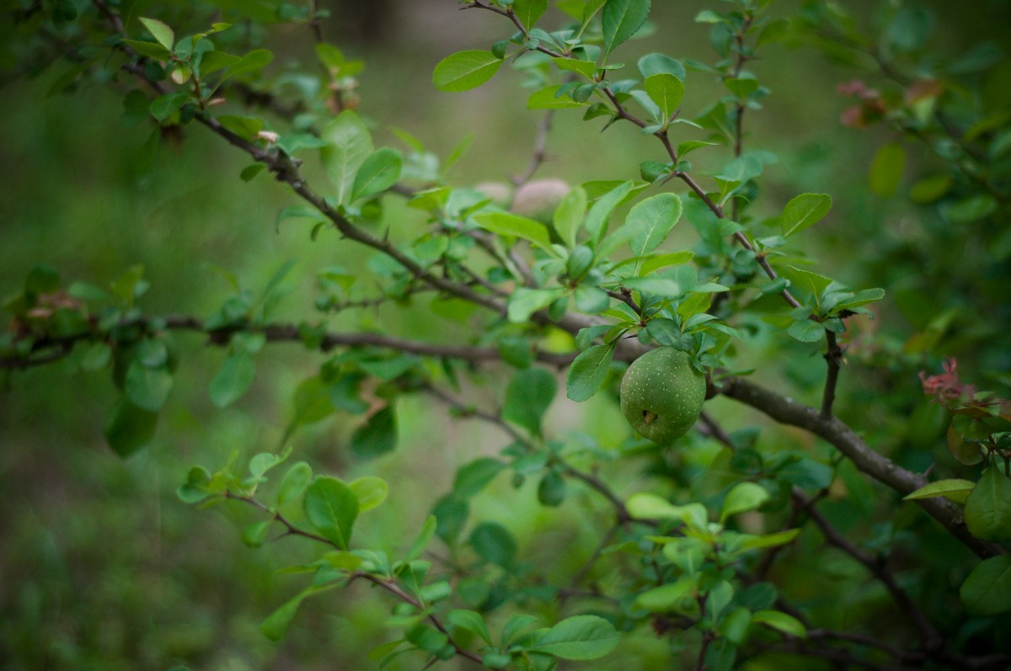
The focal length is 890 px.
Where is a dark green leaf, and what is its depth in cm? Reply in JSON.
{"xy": [578, 639], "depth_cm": 36.7}
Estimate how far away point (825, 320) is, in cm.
36.8
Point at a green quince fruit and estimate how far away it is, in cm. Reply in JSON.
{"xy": [662, 394], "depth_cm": 35.0}
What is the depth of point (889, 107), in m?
0.56
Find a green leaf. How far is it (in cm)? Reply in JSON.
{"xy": [345, 151], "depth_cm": 44.0}
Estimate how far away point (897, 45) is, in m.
0.63
